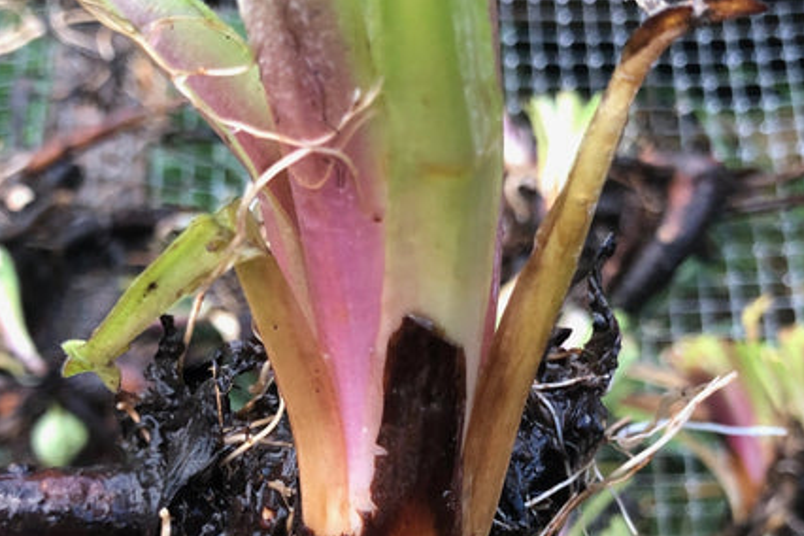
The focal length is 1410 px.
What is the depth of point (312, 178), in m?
0.150
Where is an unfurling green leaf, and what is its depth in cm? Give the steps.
Location: (163, 289)
Edge pixels: (65, 374), (248, 219)
Apparent span = √((248 - 65)² + (374 - 219)²) = 240 px
True span ≈ 2.5 cm
Distance = focal length · true span / apparent span = 1410 · 2.5 / 240 = 14.7 cm
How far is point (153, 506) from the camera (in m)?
0.185
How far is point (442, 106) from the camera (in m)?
0.136
